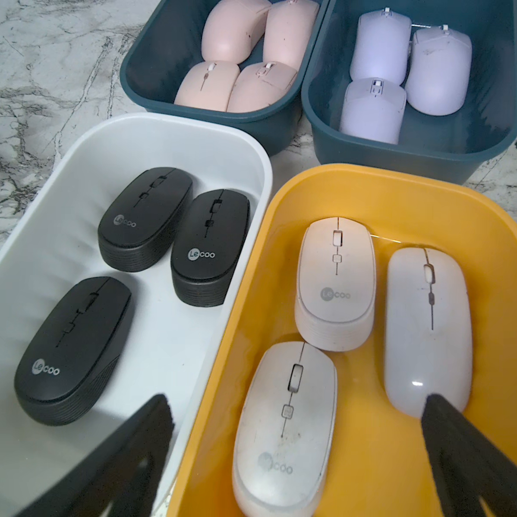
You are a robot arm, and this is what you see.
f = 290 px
Going straight from the black mouse at [74, 348] to the yellow box at [408, 208] covers 0.253 metres.
The yellow box at [408, 208] lies at roughly 0.214 metres from the camera.
Width-wise, the black mouse at [74, 348] comes in at 0.058 metres.
The z-distance from the camera to the black mouse at [74, 348] is 0.200 metres.
